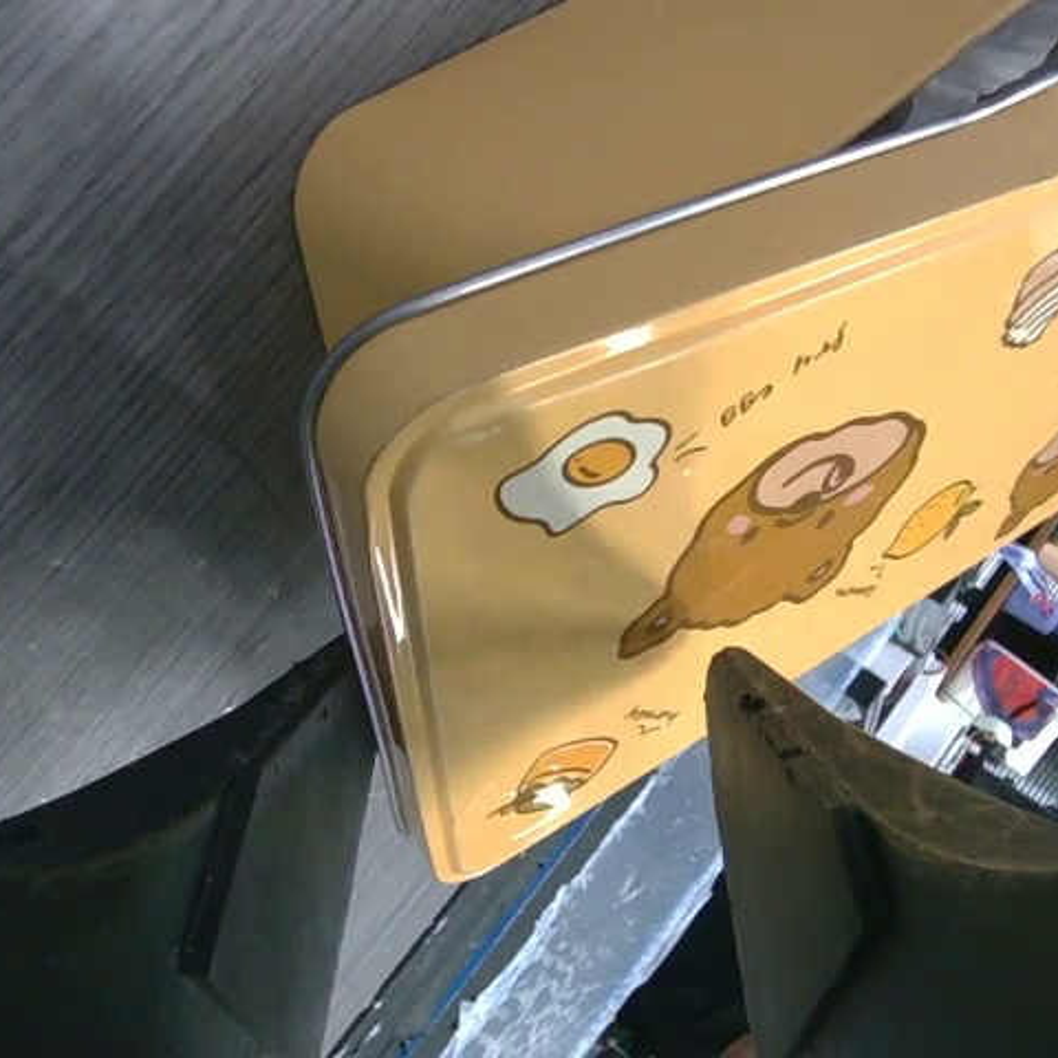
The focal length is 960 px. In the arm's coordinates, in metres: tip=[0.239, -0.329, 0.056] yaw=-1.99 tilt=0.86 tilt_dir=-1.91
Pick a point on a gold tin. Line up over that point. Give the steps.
Gold tin: pixel (699, 406)
Going straight down, the gripper lands at: (537, 649)
Gap right in the image ≈ 0.007 m
Gap up in the image ≈ 0.053 m
Image right, in the arm's axes = (cos(yaw), sin(yaw)) = (cos(-1.99), sin(-1.99)) = (-0.407, -0.913)
Image up, in the arm's axes = (-sin(yaw), cos(yaw)) = (0.913, -0.407)
Move = gap right × image right + gap up × image up = 0.007 × (-0.407, -0.913) + 0.053 × (0.913, -0.407) = (0.046, -0.028) m
New position = tip + move = (0.239, -0.329) + (0.046, -0.028) = (0.285, -0.357) m
Length of the move = √(0.046² + (-0.028)²) = 0.054 m
Lined up before moving (within 0.02 m)? 0.054 ≥ 0.02, so no
